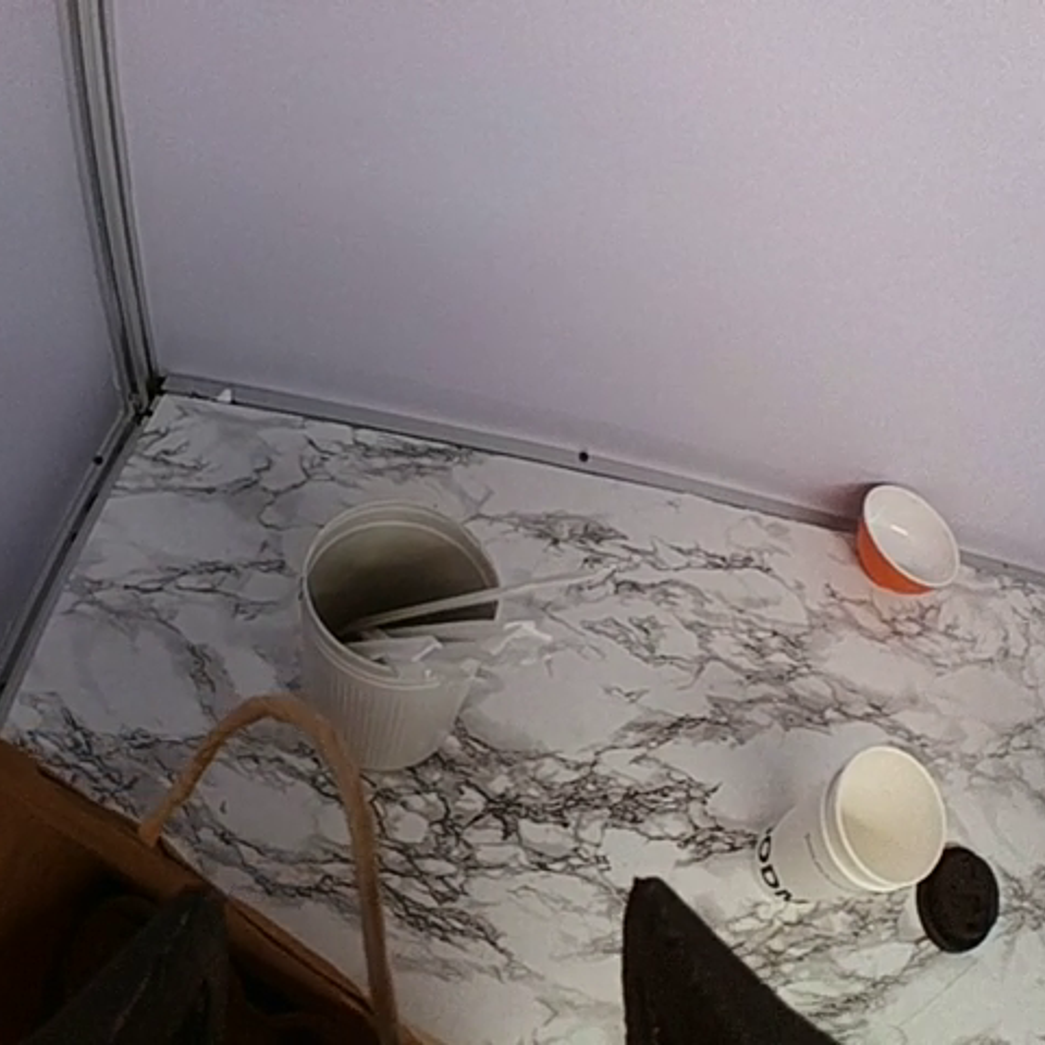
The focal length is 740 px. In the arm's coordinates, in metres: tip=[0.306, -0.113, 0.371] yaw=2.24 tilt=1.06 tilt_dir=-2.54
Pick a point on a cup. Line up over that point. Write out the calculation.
Cup: at (826, 843)
Spot straight below the gripper: (347, 982)
Offset right in the picture ≈ 0.268 m
Offset up in the picture ≈ 0.053 m
Picture right, in the arm's axes = (cos(yaw), sin(yaw)) = (cos(2.24), sin(2.24)) = (-0.620, 0.784)
Picture up, in the arm's axes = (-sin(yaw), cos(yaw)) = (-0.784, -0.620)
Move = offset right * picture right + offset up * picture up = 0.268 * (-0.620, 0.784) + 0.053 * (-0.784, -0.620) = (-0.208, 0.177) m
Target = tip + move = (0.306, -0.113) + (-0.208, 0.177) = (0.098, 0.064) m
Distance to move = sqrt((-0.208)^2 + 0.177^2) = 0.273 m
Lined up already (within 0.02 m)? 0.273 >= 0.02, so no
